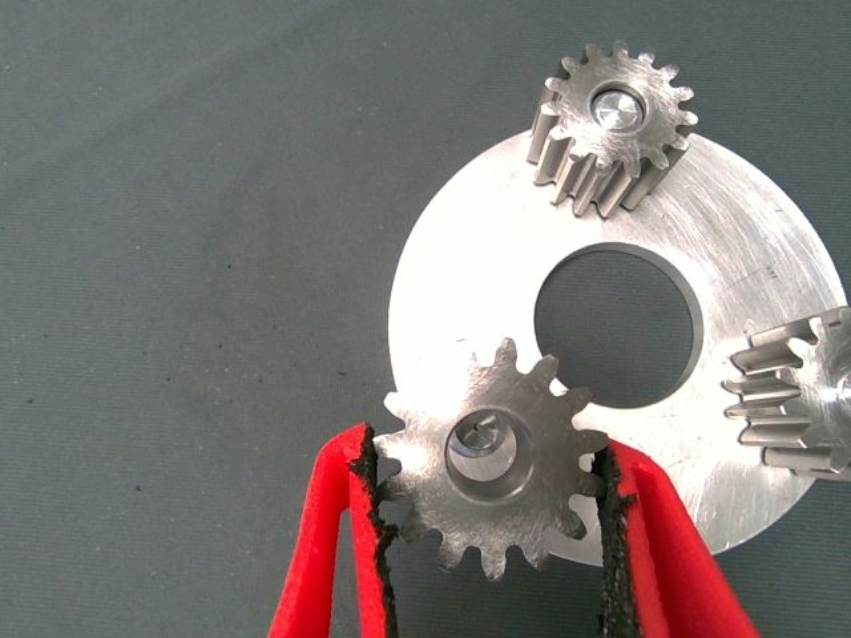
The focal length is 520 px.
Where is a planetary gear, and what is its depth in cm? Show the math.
Location: (793, 388)
Endpoints: (787, 324), (787, 467)
Size in pixels = 467 - 324 = 143 px
True size ~ 3.7 cm
Distance from the camera = focal length * true size / size in pixels = 520 * 3.7 / 143 = 13.5 cm
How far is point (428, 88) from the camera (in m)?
0.18
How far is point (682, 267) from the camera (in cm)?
15.8
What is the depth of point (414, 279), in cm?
15.9
